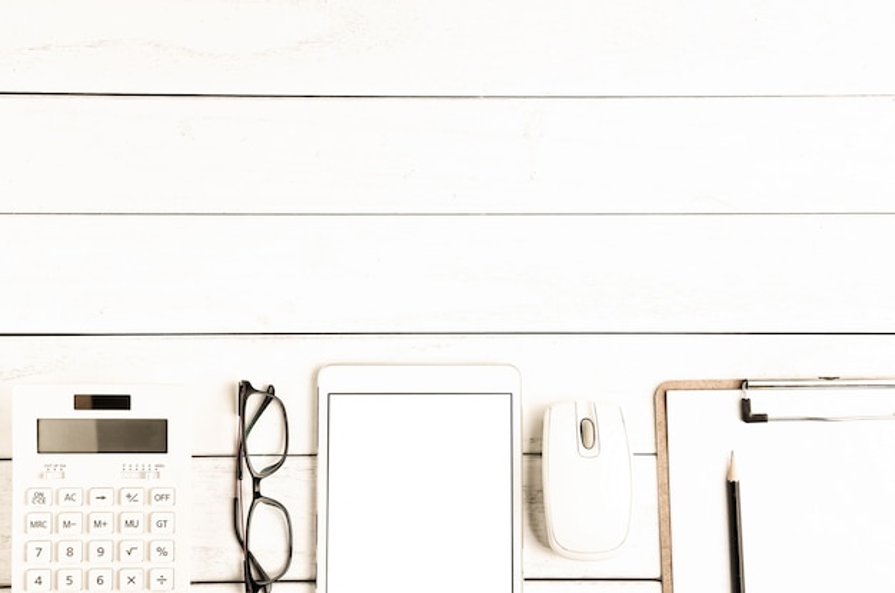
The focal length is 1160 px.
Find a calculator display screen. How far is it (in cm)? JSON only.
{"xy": [102, 436], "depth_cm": 75.0}
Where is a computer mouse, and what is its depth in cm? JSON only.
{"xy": [586, 479], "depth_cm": 74.1}
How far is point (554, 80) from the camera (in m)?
0.78
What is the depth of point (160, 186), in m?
0.78
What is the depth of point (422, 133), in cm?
78.3
